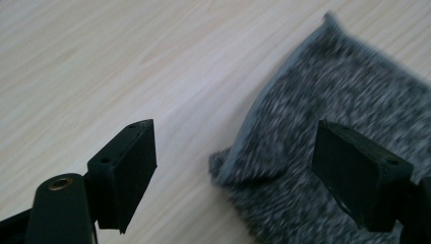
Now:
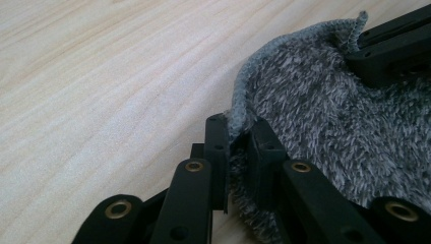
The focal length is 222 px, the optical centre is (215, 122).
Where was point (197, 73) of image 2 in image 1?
[204, 114]
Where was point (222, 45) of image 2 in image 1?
[222, 89]
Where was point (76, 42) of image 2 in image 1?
[119, 96]
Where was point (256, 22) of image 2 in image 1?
[250, 67]
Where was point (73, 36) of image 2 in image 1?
[117, 92]
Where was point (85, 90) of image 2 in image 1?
hidden
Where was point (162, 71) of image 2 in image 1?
[178, 114]
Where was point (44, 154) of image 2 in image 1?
hidden
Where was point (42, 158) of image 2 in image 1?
hidden
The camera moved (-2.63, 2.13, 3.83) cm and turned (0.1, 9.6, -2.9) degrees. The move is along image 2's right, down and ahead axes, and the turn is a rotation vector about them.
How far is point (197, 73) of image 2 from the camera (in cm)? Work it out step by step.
In image 1: (204, 114)
Lens distortion: small
Corrected for the turn = (204, 114) rotated by (-0.1, -9.6, 2.9) degrees = (166, 113)
Disparity in y = 113 - 73 = 40 px
Pixels from centre = 113 - 122 = -9 px
Depth = (focal length * move down - pixels from centre * move ahead) / disparity = (222 * 2.13 - (-9) * 3.83) / 40 = (472.86 - (-34.47)) / 40 = 507.33 / 40 = 12.7 cm
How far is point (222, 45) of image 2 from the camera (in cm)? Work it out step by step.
In image 1: (222, 89)
Lens distortion: small
Corrected for the turn = (222, 89) rotated by (-0.1, -9.6, 2.9) degrees = (186, 89)
Disparity in y = 89 - 45 = 44 px
Pixels from centre = 89 - 122 = -33 px
Depth = (focal length * move down - pixels from centre * move ahead) / disparity = (222 * 2.13 - (-33) * 3.83) / 44 = (472.86 - (-126.39)) / 44 = 599.25 / 44 = 13.6 cm
